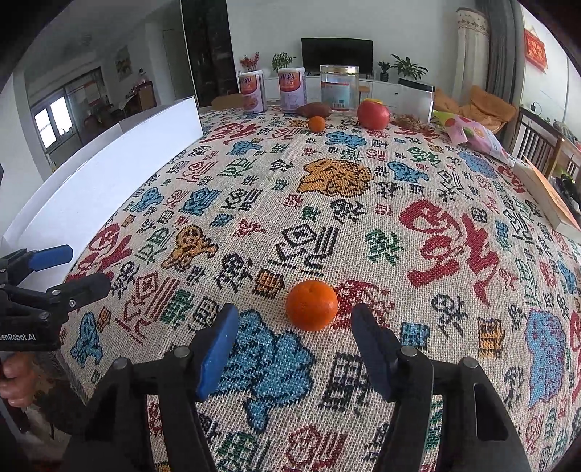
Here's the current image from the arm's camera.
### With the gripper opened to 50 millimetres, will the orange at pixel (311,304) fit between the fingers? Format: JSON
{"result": true}

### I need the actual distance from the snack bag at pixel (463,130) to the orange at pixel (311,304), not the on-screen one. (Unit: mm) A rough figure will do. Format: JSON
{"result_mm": 476}

